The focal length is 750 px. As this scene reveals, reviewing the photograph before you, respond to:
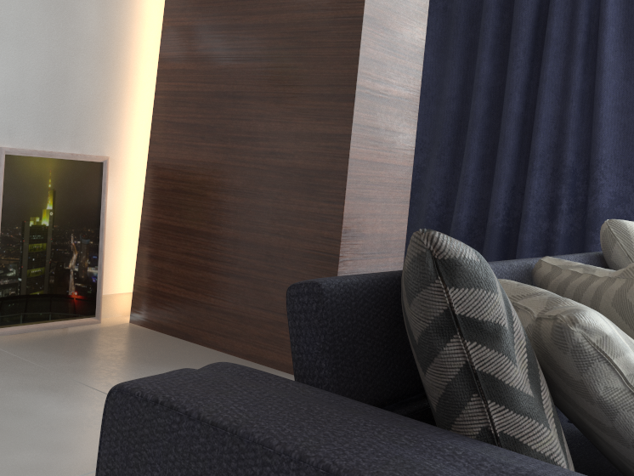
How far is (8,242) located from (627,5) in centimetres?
303

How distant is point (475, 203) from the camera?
4095mm

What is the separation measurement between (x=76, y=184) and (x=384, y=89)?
4.34 ft

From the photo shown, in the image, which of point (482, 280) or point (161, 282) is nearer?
point (482, 280)

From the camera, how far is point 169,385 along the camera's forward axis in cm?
80

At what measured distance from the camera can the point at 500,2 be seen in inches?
156

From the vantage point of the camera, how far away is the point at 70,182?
3043 mm

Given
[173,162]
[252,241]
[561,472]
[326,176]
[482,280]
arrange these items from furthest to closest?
[173,162] → [252,241] → [326,176] → [482,280] → [561,472]

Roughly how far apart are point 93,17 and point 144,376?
148 centimetres

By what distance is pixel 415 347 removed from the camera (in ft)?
2.61

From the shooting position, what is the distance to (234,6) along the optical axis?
2.91 m

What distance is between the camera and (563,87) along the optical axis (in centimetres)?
378

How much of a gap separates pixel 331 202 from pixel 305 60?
0.53 m

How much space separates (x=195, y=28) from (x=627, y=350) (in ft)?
8.33

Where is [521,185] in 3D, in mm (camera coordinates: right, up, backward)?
(1080, 277, -3980)

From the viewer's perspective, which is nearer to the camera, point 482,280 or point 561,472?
point 561,472

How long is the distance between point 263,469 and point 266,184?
2178 mm

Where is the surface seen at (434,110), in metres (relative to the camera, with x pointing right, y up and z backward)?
(0.67, 0.72, -4.21)

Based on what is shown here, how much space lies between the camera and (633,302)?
111cm

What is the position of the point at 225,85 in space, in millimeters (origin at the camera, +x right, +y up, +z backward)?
(-364, 605, -2937)

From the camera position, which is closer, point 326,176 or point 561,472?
point 561,472

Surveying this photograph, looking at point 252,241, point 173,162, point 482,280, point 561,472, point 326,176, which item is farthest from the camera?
point 173,162

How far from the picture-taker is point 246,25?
113 inches
